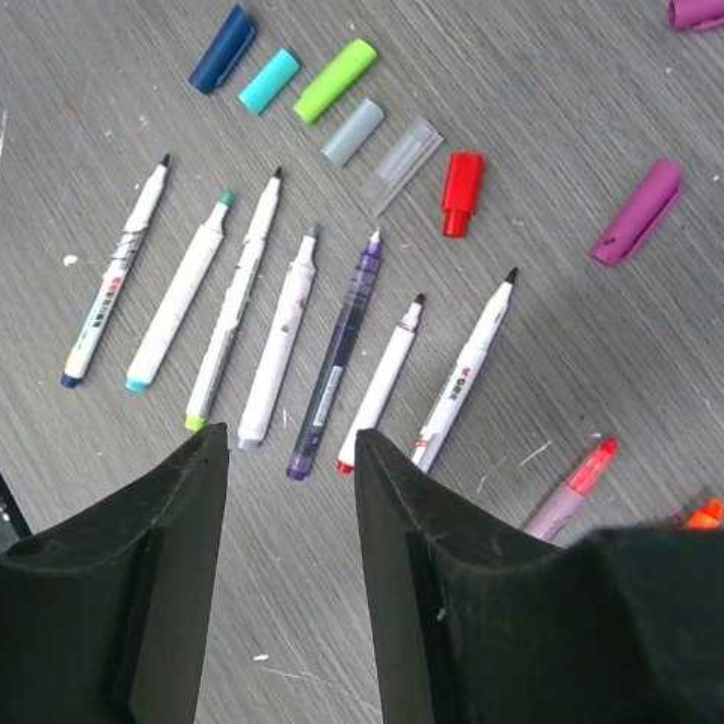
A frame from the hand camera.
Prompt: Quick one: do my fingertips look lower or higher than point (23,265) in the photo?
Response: Lower.

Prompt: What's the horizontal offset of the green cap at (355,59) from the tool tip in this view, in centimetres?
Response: Right by 2.7 centimetres.

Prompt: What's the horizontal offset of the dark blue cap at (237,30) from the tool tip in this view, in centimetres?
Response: Left by 2.6 centimetres.

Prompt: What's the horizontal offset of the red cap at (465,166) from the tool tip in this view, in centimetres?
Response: Right by 7.1 centimetres.

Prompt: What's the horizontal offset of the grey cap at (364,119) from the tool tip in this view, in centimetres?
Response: Right by 3.1 centimetres.

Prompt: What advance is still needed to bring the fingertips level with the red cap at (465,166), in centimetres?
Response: 13.7 centimetres.

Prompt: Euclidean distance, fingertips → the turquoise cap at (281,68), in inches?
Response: 7.7 inches.

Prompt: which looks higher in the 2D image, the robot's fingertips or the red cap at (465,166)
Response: The red cap at (465,166).

